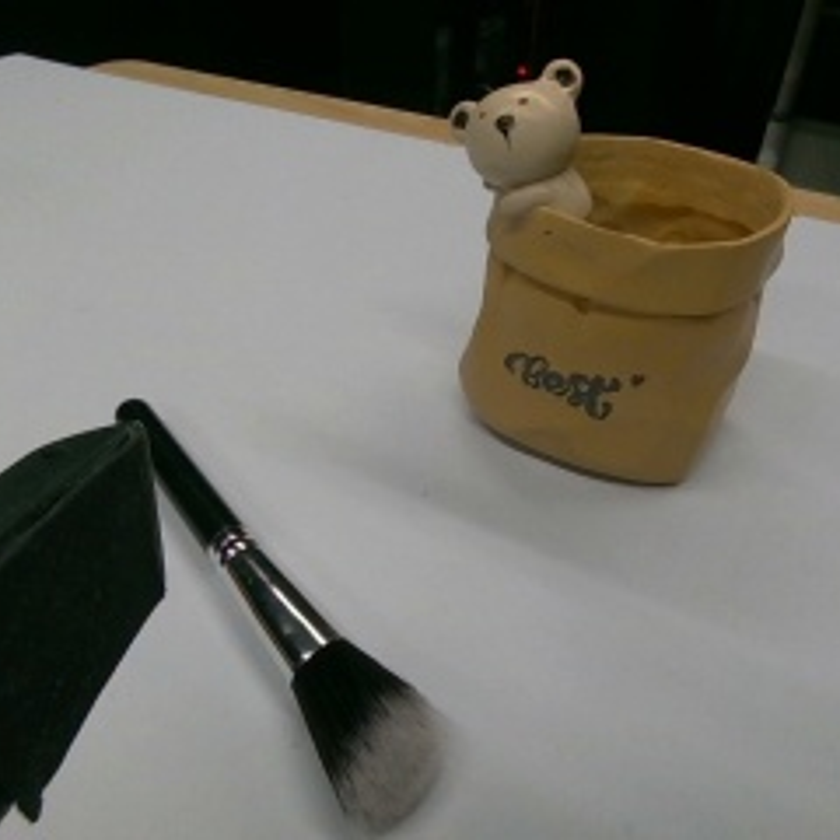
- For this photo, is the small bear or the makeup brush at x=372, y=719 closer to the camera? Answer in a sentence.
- It's the makeup brush.
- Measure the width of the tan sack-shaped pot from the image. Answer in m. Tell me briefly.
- About 0.072m.
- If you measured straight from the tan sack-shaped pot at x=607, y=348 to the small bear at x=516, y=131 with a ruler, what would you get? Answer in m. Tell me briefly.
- Estimated: 0.057m.
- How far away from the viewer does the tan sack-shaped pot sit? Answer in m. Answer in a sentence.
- The depth is 0.191m.
